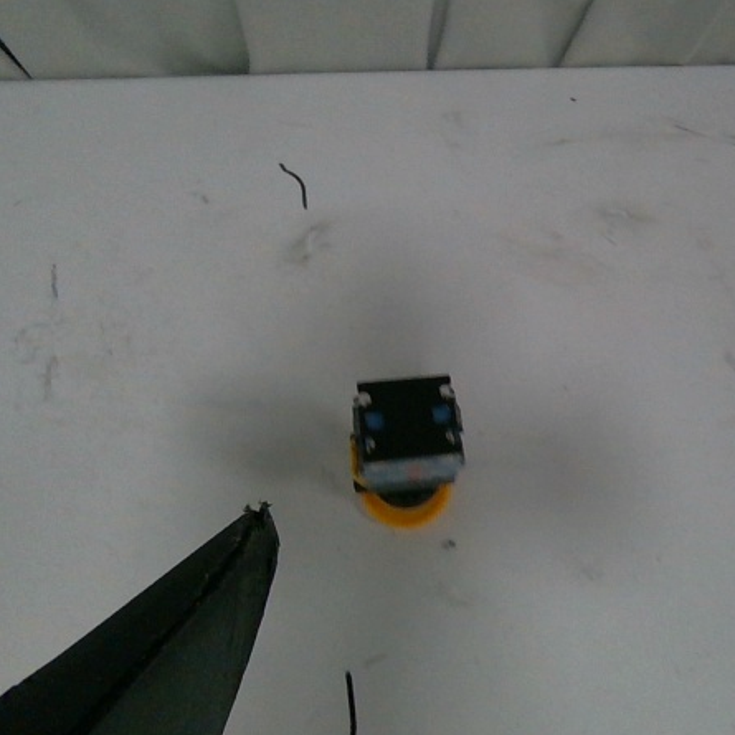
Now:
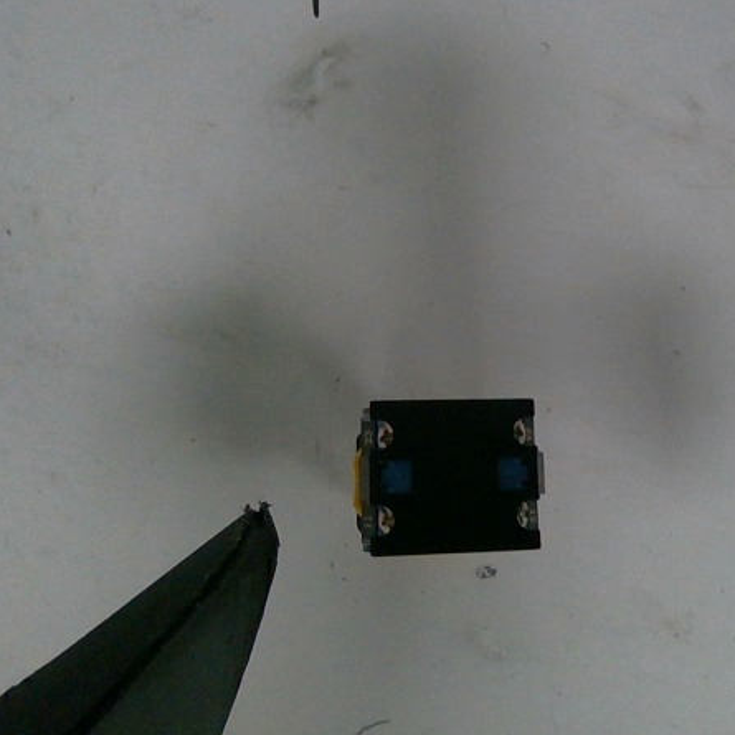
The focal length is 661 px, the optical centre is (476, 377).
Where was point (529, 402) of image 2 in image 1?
[447, 378]
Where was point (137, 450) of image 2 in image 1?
[199, 481]
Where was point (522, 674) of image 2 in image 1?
[482, 613]
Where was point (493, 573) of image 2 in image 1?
[453, 545]
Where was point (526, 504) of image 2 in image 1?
[451, 430]
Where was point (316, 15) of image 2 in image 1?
[305, 208]
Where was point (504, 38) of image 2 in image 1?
[427, 210]
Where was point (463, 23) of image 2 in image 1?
[399, 204]
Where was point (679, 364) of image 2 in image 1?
[568, 395]
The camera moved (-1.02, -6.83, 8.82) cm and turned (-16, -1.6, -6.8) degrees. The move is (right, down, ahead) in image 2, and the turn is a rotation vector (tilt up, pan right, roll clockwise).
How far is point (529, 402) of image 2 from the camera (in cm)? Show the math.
Same point in image 1: (447, 378)
Lens distortion: small
Without the rotation = (447, 378) rotated by (16, 1.6, 6.8) degrees = (476, 187)
Parallax in y = 187 - 402 = -215 px
Pixels from centre = 187 - 377 = -190 px
Depth = (focal length * move down - pixels from centre * move ahead) / parallax = (661 * (-6.83) - (-190) * 8.82) / (-215) = (-4514.63 - (-1675.8)) / (-215) = -2838.83 / (-215) = 13.2 cm
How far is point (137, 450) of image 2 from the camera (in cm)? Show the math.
Same point in image 1: (199, 481)
Lens distortion: small
Without the rotation = (199, 481) rotated by (16, 1.6, 6.8) degrees = (221, 263)
Parallax in y = 263 - 450 = -187 px
Pixels from centre = 263 - 377 = -114 px
Depth = (focal length * move down - pixels from centre * move ahead) / parallax = (661 * (-6.83) - (-114) * 8.82) / (-187) = (-4514.63 - (-1005.48)) / (-187) = -3509.15 / (-187) = 18.8 cm
